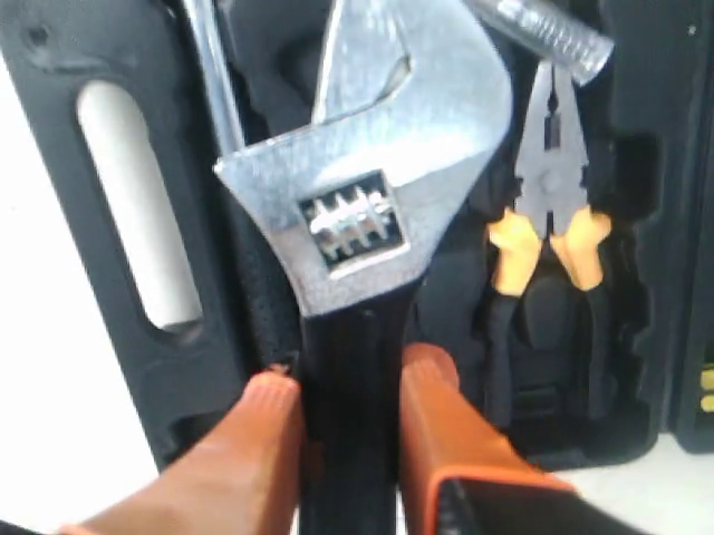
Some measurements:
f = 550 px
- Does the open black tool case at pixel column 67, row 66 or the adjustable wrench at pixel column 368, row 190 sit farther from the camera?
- the open black tool case
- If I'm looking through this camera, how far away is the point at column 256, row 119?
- 17.8 centimeters
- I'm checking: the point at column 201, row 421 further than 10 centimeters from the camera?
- yes
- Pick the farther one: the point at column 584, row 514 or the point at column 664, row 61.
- the point at column 664, row 61
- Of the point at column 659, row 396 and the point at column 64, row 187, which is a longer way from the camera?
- the point at column 659, row 396
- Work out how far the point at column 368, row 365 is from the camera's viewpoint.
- 10.4 centimeters
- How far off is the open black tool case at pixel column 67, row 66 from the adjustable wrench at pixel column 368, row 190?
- 12.5 centimeters
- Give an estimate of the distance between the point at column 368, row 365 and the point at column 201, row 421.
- 14.3 centimeters
